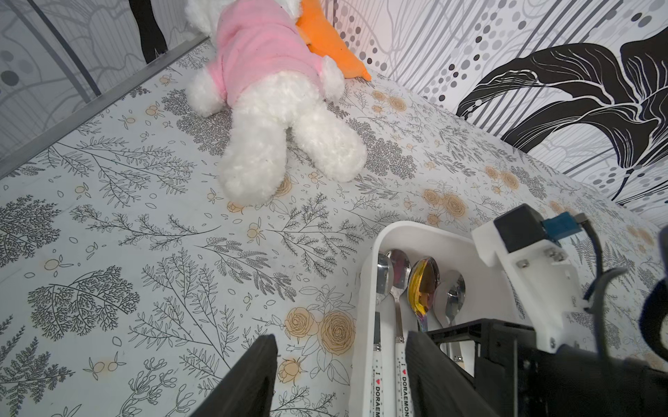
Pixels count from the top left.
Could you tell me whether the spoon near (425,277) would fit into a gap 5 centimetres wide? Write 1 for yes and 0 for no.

1

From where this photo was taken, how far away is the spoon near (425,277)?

26.4 centimetres.

